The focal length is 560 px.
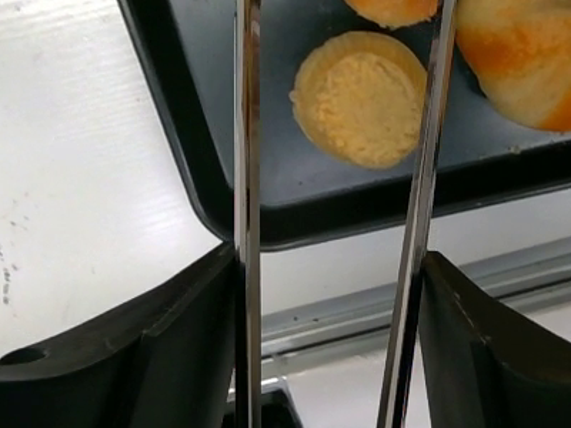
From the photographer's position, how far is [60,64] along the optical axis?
0.929ft

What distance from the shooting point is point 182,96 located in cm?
27.7

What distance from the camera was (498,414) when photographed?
0.206ft

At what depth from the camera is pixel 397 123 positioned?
0.825 ft

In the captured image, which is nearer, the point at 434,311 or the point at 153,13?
the point at 434,311

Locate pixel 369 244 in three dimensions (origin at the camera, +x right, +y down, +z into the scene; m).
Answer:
(0.049, 0.018, 0.323)

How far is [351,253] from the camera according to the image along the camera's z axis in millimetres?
327

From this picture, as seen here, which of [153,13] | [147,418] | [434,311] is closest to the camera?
[147,418]

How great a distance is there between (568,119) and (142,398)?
0.226 m

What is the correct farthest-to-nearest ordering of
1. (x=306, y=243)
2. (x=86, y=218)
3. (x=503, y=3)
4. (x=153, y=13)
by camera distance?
(x=86, y=218)
(x=306, y=243)
(x=153, y=13)
(x=503, y=3)

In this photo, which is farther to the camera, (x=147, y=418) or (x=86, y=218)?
(x=86, y=218)

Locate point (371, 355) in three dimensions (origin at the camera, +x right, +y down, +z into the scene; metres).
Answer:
(0.055, 0.090, 0.354)

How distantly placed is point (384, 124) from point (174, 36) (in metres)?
0.109

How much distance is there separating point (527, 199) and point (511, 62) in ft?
0.331

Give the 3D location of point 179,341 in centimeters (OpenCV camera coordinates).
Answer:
(-1.8, 2.2, 10.0)

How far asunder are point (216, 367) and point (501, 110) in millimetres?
196

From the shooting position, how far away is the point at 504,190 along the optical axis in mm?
286

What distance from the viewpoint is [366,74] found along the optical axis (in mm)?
243

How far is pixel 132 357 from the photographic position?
82 mm

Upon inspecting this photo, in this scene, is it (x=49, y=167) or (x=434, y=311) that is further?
(x=49, y=167)

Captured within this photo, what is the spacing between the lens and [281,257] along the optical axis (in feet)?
1.080

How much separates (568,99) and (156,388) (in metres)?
0.217

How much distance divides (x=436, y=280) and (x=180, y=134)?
189 mm
